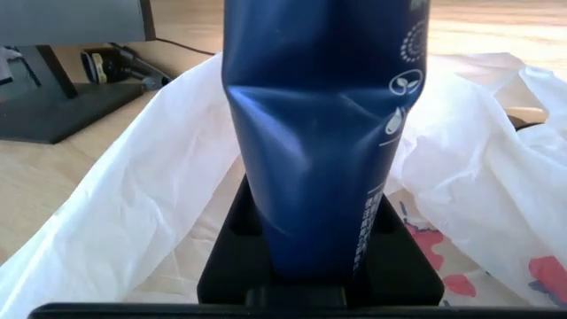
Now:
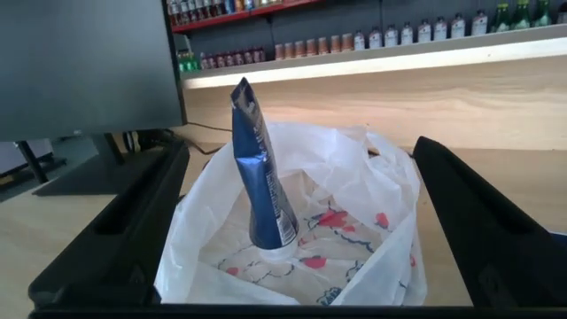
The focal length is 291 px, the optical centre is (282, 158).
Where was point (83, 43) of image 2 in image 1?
out of view
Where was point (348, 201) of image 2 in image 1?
[453, 214]
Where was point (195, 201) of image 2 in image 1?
[108, 201]
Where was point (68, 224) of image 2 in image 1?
out of view
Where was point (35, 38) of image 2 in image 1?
out of view
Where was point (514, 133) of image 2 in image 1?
out of view
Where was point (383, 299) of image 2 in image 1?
out of view
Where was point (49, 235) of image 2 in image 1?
out of view
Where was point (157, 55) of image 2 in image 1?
out of view
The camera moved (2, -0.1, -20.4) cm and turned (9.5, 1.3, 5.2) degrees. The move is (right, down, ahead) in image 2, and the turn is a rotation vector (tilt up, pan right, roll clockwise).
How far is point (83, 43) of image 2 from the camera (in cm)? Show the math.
Match in image 1: out of view, so can't triangulate
Estimated depth ≈ 51.4 cm
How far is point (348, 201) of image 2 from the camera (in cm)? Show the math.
Match in image 1: (453, 214)
Lens distortion: small
Corrected for the turn = (453, 214) rotated by (-9.5, -1.3, -5.2) degrees = (458, 249)
Disparity in x = 458 − 348 = 110 px
Pixels from centre = 458 − 282 = 176 px
Depth = (focal length × move right − pixels from centre × move ahead) / disparity = (291 × 2 − 176 × (-20.4)) / 110 = (582 − (-3590.4)) / 110 = 4172.4 / 110 = 37.9 cm
